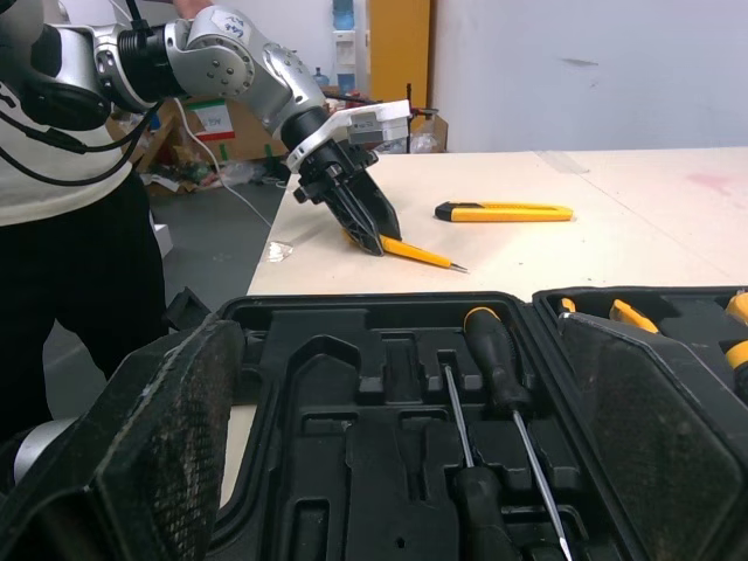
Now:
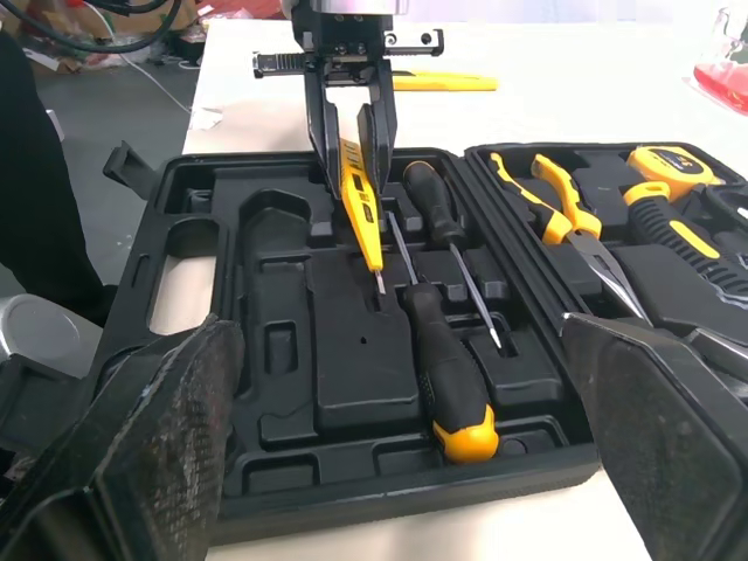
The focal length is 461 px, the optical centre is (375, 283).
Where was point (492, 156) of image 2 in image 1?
[564, 302]
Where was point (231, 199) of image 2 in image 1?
[283, 345]
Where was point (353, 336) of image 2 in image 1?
[389, 533]
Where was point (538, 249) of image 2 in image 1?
hidden
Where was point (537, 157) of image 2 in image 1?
[615, 303]
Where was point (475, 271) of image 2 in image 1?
[542, 450]
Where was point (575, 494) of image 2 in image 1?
out of view
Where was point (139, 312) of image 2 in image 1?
hidden
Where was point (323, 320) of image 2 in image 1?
[357, 507]
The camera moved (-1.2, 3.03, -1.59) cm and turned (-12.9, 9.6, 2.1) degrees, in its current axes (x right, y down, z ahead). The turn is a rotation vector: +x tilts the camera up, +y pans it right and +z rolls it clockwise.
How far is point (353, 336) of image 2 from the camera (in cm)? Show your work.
In image 1: (389, 533)
Lens distortion: small
With the camera's turn undone = (389, 533) rotated by (12.9, -9.6, -2.1) degrees = (320, 413)
Shift in y = 413 - 336 = 77 px
Pixels from centre = 413 - 283 = 130 px
Depth = (focal length × move down - pixels from centre × move ahead) / shift = (461 × 3.03 - 130 × (-1.59)) / 77 = (1396.83 - (-206.7)) / 77 = 1603.53 / 77 = 20.8 cm
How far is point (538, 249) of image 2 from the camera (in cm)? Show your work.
In image 1: hidden, so can't triangulate
Depth ≈ 24.3 cm
